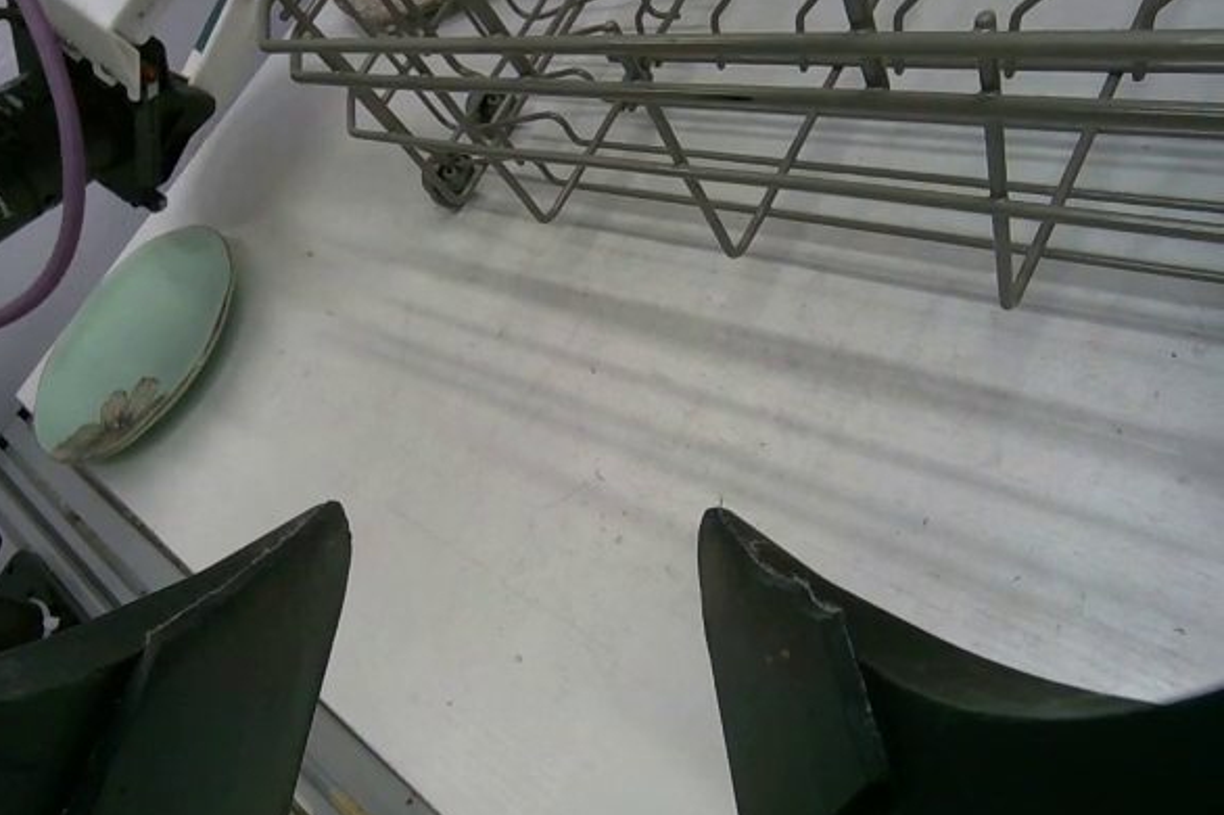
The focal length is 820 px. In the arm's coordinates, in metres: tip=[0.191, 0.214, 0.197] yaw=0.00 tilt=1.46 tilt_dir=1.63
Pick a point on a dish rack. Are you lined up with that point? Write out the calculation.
Dish rack: pixel (934, 141)
Where the gripper would land if lowered vertically: (788, 727)
Offset right in the image ≈ 0.103 m
Offset up in the image ≈ 0.238 m
Image right, in the arm's axes = (cos(yaw), sin(yaw)) = (cos(0.00), sin(0.00)) = (1.000, 0.000)
Image up, in the arm's axes = (-sin(yaw), cos(yaw)) = (0.000, 1.000)
Move = offset right * image right + offset up * image up = 0.103 * (1.000, 0.000) + 0.238 * (0.000, 1.000) = (0.103, 0.238) m
Target = tip + move = (0.191, 0.214) + (0.103, 0.238) = (0.294, 0.452) m
Distance to move = sqrt(0.103^2 + 0.238^2) = 0.259 m
Lined up (within 0.02 m)? 0.259 >= 0.02, so no
